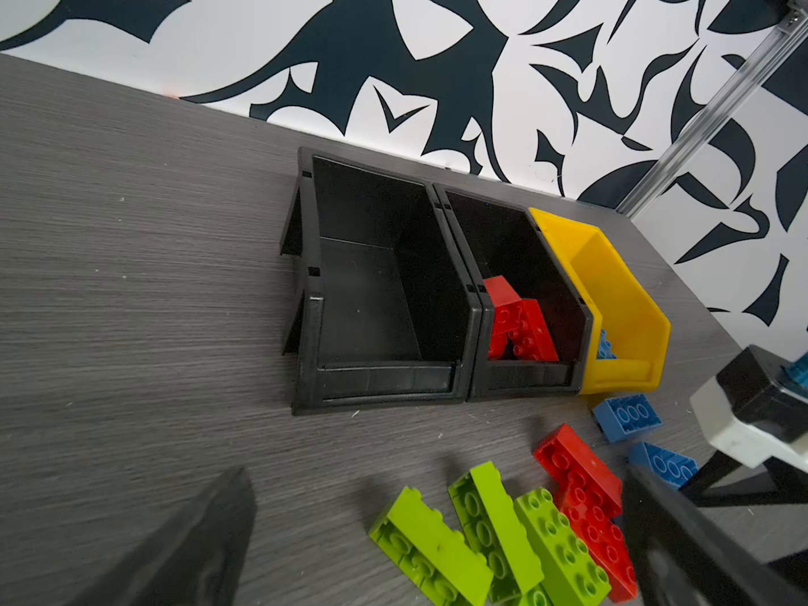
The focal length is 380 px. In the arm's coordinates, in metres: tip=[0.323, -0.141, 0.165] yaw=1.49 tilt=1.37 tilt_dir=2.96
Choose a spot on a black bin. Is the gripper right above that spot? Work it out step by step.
Black bin: pixel (468, 254)
Spot straight below the gripper: below the picture
Error right in the picture ≈ 0.067 m
Error up in the picture ≈ 0.206 m
Picture right, in the arm's axes = (cos(yaw), sin(yaw)) = (cos(1.49), sin(1.49)) = (0.081, 0.997)
Picture up, in the arm's axes = (-sin(yaw), cos(yaw)) = (-0.997, 0.081)
Move = error right × picture right + error up × picture up = 0.067 × (0.081, 0.997) + 0.206 × (-0.997, 0.081) = (-0.200, 0.083) m
Goal = tip + move = (0.323, -0.141) + (-0.200, 0.083) = (0.123, -0.058) m
Length of the move = √((-0.200)² + 0.083²) = 0.217 m
Lined up (within 0.02 m)? 0.217 ≥ 0.02, so no
